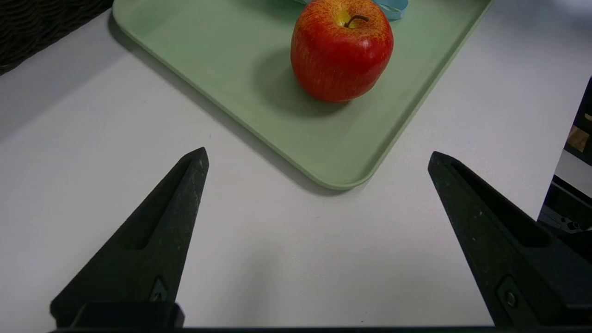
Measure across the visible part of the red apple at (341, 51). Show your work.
Actual span ≈ 7.7 cm
Opposite edges: (290, 51), (392, 51)
Apparent span = 392 - 290 = 102 px
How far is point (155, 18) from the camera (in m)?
0.268
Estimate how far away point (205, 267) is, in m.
0.200
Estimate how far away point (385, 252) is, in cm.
22.5
